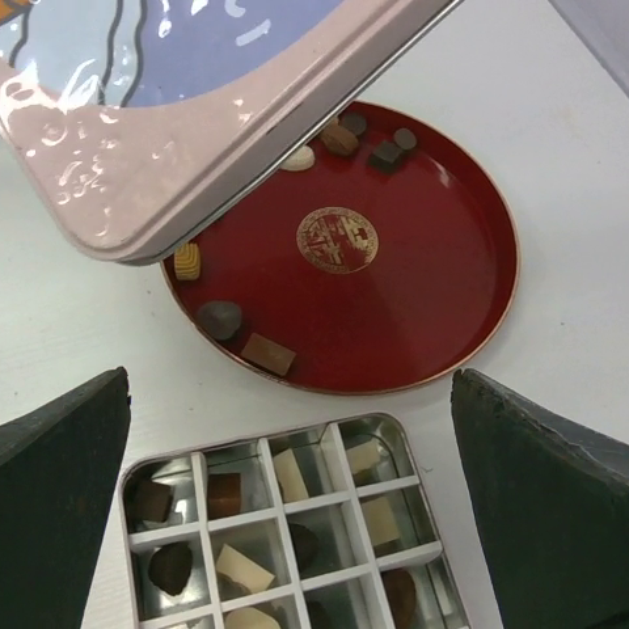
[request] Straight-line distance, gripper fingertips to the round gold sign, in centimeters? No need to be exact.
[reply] 35
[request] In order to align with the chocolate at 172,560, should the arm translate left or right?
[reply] left
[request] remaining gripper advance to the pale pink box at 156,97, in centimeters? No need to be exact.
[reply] 5
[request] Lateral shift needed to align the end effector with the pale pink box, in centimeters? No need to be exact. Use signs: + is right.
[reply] -3
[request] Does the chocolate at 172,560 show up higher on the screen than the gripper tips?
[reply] no
